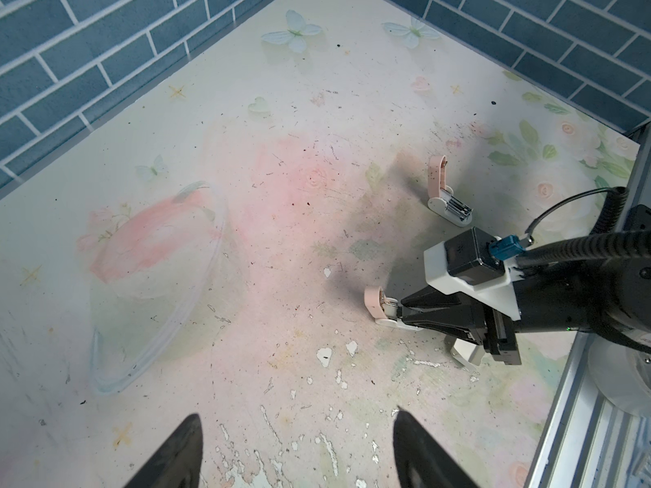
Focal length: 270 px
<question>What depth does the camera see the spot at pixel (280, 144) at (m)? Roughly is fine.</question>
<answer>0.43 meters.</answer>
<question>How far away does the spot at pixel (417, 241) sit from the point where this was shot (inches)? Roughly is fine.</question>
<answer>16 inches.</answer>
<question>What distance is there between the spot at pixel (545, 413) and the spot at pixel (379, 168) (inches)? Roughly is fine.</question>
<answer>14 inches.</answer>
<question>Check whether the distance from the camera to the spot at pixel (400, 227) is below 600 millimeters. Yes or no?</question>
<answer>Yes.</answer>
